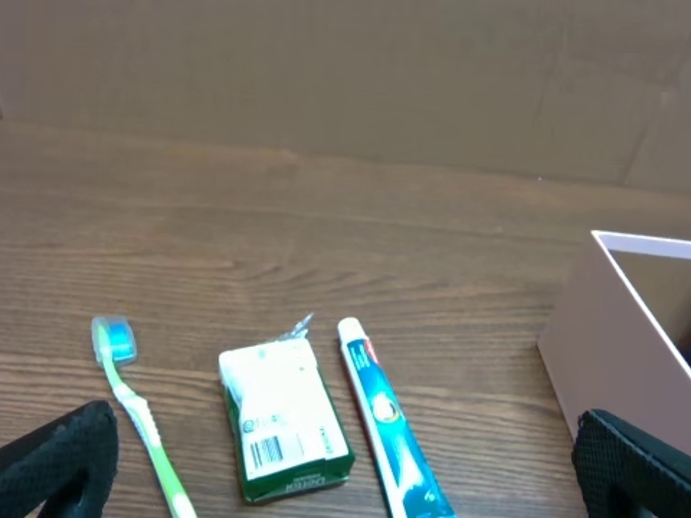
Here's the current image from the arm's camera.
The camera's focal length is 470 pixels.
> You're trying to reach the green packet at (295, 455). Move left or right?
left
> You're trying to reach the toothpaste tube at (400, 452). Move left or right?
right
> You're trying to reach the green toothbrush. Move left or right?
left
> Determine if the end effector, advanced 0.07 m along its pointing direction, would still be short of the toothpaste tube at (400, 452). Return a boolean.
True
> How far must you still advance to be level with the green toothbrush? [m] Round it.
0.18
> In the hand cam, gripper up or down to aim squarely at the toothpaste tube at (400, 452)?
down
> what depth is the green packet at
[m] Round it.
0.23
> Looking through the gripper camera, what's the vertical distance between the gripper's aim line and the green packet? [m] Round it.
down by 0.11
